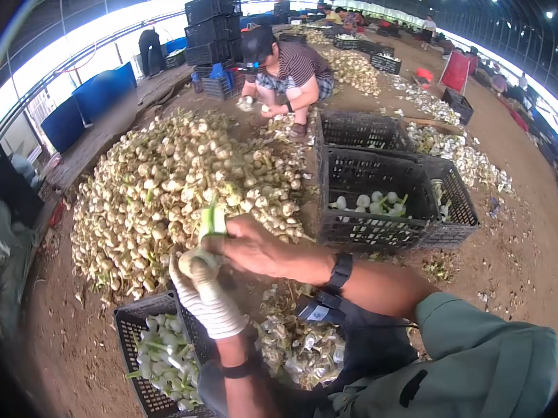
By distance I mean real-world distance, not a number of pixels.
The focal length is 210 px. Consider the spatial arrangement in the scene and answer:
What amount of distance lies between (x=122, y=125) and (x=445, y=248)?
8.972 ft

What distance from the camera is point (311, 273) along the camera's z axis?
0.886 ft

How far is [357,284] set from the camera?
27.4cm

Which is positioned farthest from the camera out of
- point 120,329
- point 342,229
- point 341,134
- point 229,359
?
point 341,134

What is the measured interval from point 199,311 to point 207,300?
0.111 feet

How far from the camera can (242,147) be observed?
4.280 feet

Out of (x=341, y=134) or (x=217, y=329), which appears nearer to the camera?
(x=217, y=329)

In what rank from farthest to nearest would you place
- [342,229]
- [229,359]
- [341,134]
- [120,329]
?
1. [341,134]
2. [342,229]
3. [120,329]
4. [229,359]

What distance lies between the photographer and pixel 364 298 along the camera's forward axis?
27.9 centimetres

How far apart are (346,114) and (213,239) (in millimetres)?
1081

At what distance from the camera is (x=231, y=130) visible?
1484mm

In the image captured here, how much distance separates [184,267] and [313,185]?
912mm

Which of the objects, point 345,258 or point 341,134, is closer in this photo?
point 345,258

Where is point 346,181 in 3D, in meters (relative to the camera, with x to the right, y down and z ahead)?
(0.335, -0.137, 1.018)

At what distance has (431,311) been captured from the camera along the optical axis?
215 mm

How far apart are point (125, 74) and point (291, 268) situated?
3638 millimetres

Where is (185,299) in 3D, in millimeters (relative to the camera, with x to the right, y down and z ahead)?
(-126, 121, 248)

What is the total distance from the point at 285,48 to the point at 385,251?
119.1cm

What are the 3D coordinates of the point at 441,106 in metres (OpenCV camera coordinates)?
(1.733, -1.093, 1.608)

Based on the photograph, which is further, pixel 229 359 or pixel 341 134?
pixel 341 134

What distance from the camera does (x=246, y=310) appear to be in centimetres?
76.8

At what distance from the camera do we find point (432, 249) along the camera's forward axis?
0.852m

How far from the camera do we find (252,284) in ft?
2.750
